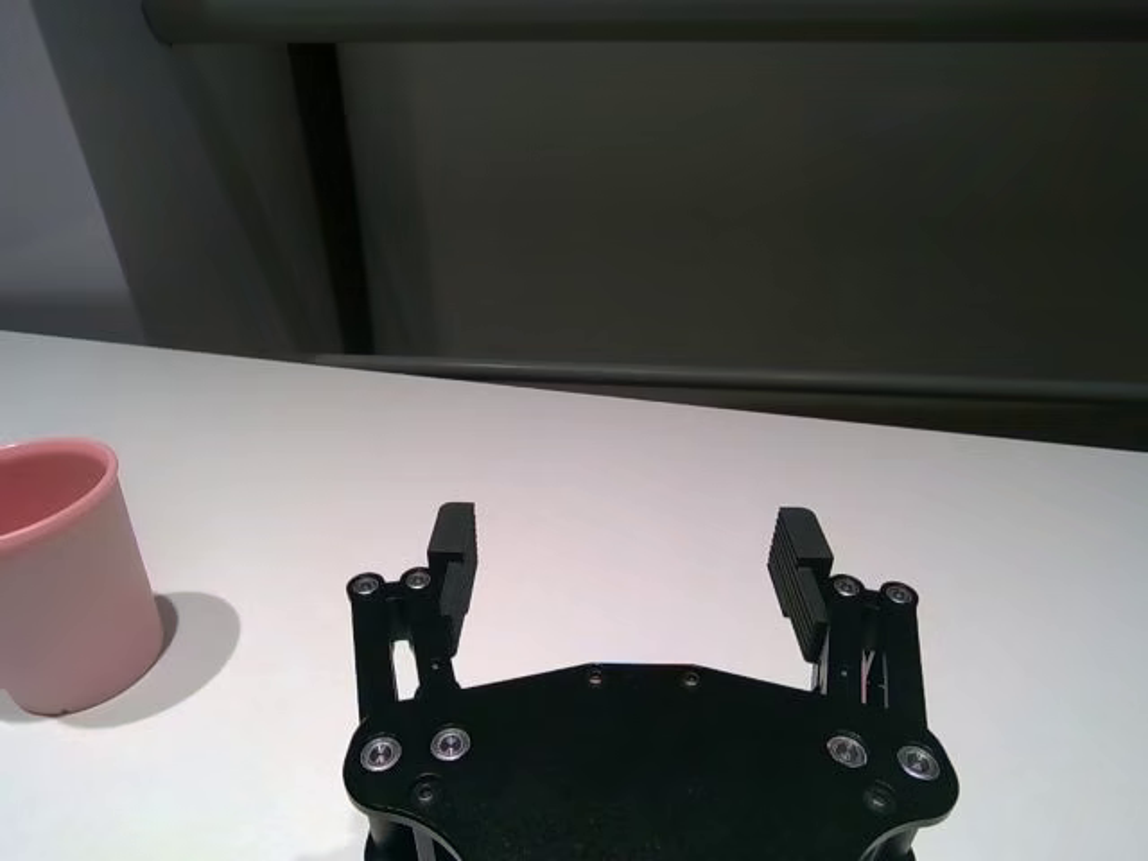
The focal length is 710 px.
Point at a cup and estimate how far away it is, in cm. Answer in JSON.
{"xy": [60, 574], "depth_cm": 22.8}
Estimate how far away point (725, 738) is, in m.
0.106
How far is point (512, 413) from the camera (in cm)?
45.1
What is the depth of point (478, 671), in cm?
27.4
